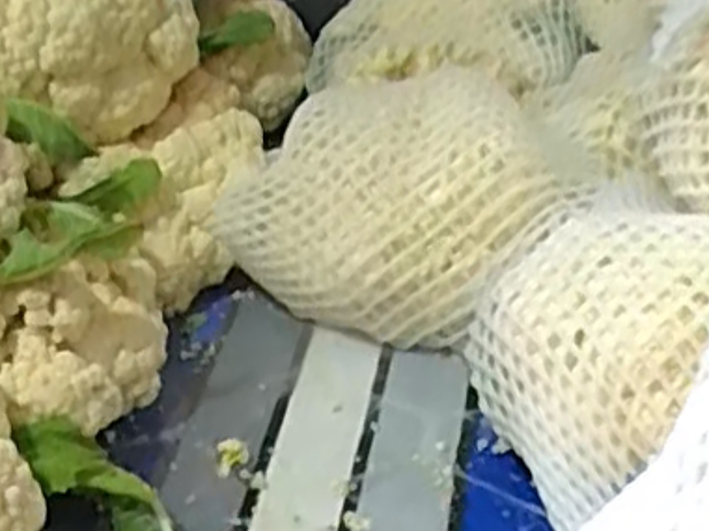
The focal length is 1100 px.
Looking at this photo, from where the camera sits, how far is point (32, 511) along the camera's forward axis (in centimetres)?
51.1

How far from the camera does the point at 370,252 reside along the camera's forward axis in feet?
2.19

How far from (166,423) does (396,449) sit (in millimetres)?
138

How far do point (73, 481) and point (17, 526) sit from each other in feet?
0.16

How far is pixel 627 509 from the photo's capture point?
1.329 ft

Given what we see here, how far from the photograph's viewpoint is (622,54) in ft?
2.47

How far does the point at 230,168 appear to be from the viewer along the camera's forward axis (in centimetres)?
74.5

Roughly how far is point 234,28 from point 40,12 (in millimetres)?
234

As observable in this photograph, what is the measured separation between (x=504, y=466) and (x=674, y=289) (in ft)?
0.47

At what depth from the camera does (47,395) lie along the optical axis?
56.4cm

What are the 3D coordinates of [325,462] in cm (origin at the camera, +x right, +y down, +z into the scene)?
(-1.7, 11.4, 63.4)

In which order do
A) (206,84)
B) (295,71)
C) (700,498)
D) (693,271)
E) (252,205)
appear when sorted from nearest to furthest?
(700,498), (693,271), (252,205), (206,84), (295,71)

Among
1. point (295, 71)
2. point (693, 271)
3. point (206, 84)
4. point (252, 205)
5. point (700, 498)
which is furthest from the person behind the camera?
point (295, 71)

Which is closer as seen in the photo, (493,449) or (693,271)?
(693,271)

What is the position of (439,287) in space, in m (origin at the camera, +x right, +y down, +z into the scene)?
(0.050, 0.014, 0.672)

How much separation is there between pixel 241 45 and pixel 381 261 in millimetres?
276

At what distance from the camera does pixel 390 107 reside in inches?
28.36

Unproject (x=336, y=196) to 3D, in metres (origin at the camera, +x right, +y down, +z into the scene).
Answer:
(-0.011, -0.043, 0.688)

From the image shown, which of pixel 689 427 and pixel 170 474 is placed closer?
pixel 689 427

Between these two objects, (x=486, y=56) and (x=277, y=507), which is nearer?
(x=277, y=507)

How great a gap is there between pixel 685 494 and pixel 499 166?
12.78 inches

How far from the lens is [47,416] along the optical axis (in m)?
0.56

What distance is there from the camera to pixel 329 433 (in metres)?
0.65
